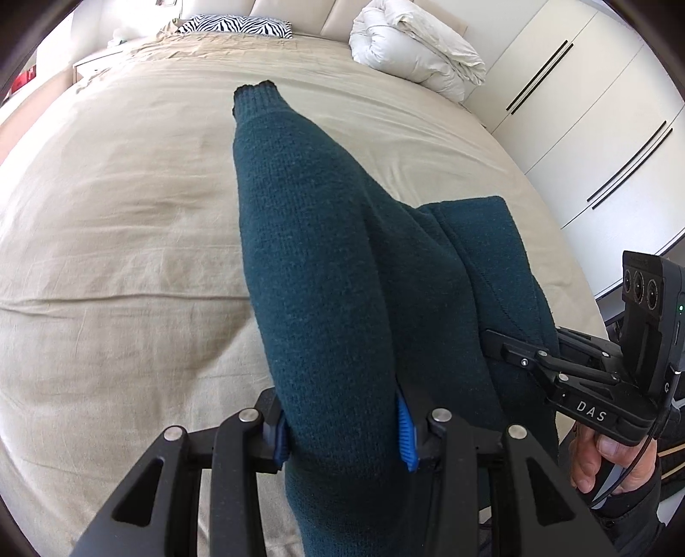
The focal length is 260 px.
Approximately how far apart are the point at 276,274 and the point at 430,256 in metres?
0.097

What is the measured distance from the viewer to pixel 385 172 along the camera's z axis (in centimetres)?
38.0

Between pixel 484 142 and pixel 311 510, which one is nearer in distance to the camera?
pixel 311 510

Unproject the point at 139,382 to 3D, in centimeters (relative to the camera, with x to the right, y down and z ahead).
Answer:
(-14.5, 6.3, 13.8)

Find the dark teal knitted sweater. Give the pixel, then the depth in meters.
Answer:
(317, 265), 0.080 meters

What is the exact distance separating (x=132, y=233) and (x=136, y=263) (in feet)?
0.117

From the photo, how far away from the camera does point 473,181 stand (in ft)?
1.780

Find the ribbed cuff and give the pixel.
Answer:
(256,95)

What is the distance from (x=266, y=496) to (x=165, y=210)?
261mm

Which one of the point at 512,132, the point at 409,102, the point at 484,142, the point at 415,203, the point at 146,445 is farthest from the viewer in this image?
the point at 512,132

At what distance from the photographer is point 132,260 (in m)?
0.171

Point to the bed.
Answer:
(107, 265)

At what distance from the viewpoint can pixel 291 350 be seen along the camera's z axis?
80mm

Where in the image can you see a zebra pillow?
(235, 28)

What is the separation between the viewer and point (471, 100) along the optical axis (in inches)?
67.39

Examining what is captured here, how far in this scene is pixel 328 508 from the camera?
0.078 m

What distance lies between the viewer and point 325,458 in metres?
0.077

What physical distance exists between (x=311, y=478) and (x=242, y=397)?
0.106 metres

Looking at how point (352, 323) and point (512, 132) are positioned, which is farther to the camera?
point (512, 132)

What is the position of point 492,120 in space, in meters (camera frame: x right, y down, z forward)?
(1.277, -1.489, 1.596)

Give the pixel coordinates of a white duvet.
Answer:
(418, 51)

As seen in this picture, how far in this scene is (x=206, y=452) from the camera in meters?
0.059
